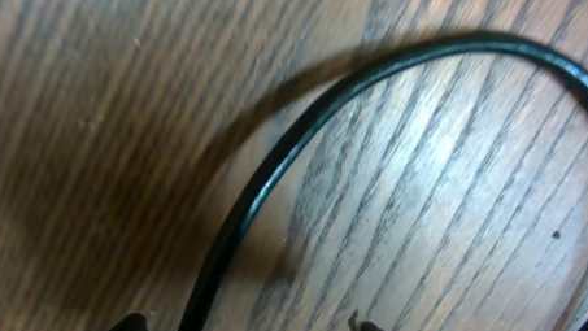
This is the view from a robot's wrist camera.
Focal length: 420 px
Q: Measure how much further back the spot at pixel (466, 326) is relative to the spot at pixel (548, 65). Give it in cm. Digits only.
A: 2.2
Q: Measure how much further back the spot at pixel (580, 286) is relative to the spot at pixel (440, 131). Give it in cm. Digits only.
A: 2.7
Q: For the log: distance between the spot at pixel (417, 86) and the spot at pixel (486, 271) in cm? Digits only.
A: 6.0
Q: What distance separates the spot at pixel (417, 86) from the camera in cm? Digits only.
A: 10.2
Q: Say whether the spot at pixel (118, 255) is located less than 20 centimeters from the camera that shot this.
A: yes
Q: Guess how far the spot at pixel (486, 271) is from the lens. Give it in cm. Digits only.
A: 12.4
Q: How far is the spot at pixel (440, 131) away from the spot at pixel (466, 326) in cm? Digits only.
A: 6.3
